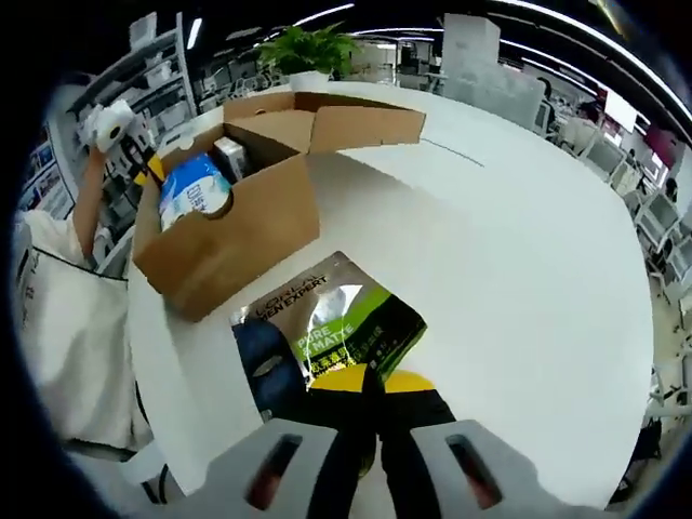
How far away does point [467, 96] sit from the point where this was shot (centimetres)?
The camera is 78.5cm from point [467, 96].

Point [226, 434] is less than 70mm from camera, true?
no

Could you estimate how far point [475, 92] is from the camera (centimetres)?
74.7cm or so.

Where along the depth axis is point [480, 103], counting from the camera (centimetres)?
I'd estimate 75.6cm.

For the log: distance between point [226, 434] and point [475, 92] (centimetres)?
Looks like 133.1cm.

